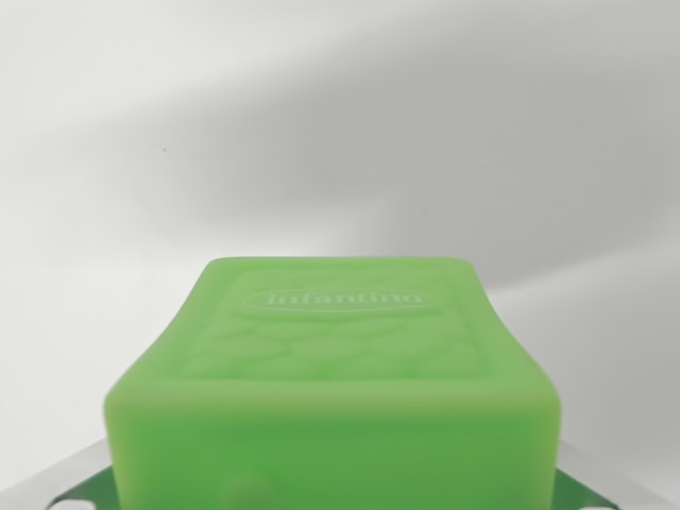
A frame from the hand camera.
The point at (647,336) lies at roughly 20.0 cm from the camera.
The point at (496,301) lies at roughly 19.7 cm from the camera.
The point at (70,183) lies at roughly 18.7 cm from the camera.
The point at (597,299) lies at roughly 19.6 cm from the camera.
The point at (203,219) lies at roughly 19.1 cm from the camera.
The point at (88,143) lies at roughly 18.3 cm from the camera.
